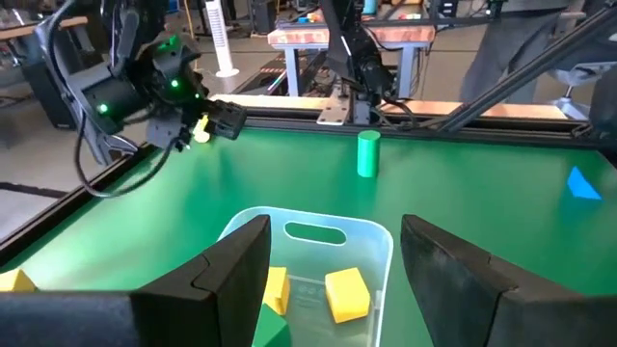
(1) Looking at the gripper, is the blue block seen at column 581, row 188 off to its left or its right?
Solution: Right
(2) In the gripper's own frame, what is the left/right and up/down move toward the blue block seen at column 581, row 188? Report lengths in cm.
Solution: Right by 32.4cm; down by 8.9cm
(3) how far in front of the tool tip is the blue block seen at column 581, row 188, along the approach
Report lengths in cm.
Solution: 25.9cm
